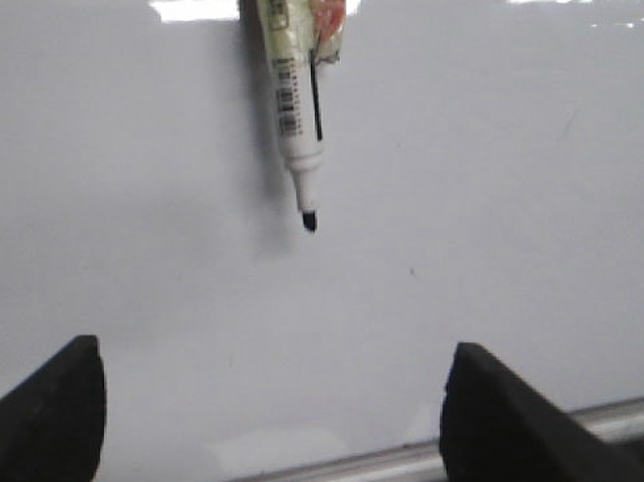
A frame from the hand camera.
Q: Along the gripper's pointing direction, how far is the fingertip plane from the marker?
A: 10.5 centimeters
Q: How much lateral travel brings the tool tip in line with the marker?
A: 0.5 centimeters right
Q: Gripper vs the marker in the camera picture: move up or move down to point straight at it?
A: up
